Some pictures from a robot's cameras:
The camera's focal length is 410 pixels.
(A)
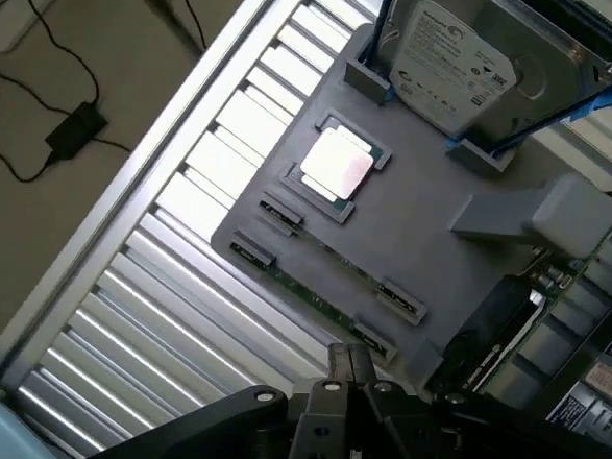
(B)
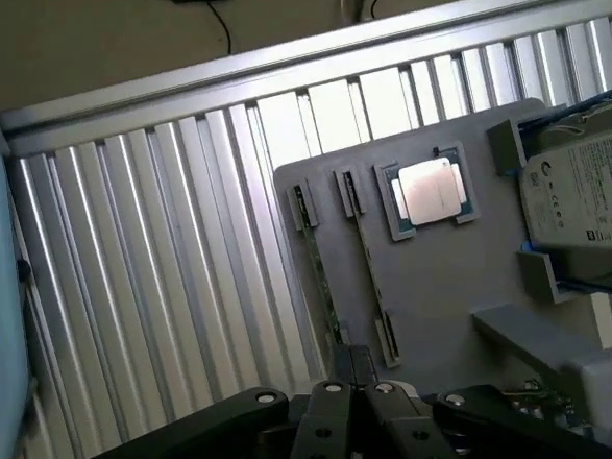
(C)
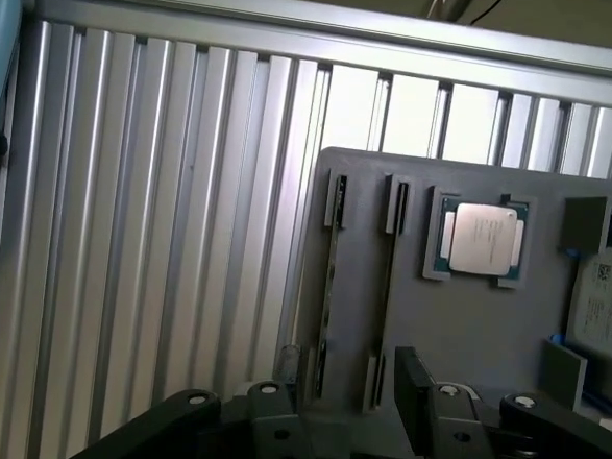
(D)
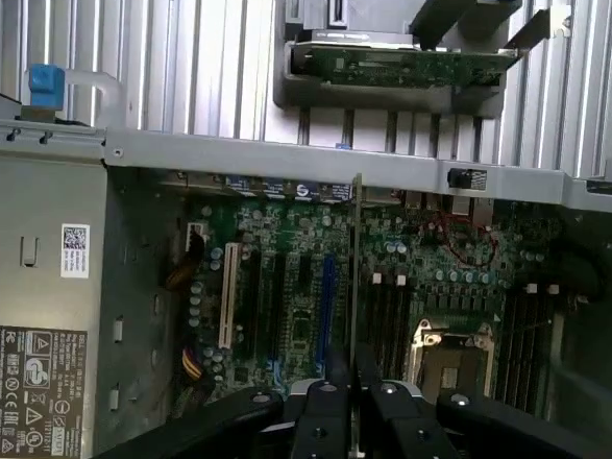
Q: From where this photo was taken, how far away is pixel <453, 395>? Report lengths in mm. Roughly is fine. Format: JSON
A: {"estimate_mm": 101}
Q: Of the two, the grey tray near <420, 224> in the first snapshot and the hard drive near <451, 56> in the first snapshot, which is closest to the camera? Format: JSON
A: {"estimate": "hard drive"}
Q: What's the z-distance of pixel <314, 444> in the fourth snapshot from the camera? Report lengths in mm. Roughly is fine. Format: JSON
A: {"estimate_mm": 79}
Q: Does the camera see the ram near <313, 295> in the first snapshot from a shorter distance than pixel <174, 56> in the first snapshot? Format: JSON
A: {"estimate": true}
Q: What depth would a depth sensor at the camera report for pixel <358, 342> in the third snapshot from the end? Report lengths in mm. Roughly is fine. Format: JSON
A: {"estimate_mm": 305}
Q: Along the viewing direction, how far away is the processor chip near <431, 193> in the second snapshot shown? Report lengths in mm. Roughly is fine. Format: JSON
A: {"estimate_mm": 288}
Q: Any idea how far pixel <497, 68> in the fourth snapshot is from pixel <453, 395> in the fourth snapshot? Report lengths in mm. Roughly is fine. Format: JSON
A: {"estimate_mm": 279}
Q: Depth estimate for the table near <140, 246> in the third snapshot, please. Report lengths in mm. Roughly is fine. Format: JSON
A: {"estimate_mm": 272}
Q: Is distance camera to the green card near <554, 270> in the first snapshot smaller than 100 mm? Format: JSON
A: {"estimate": false}
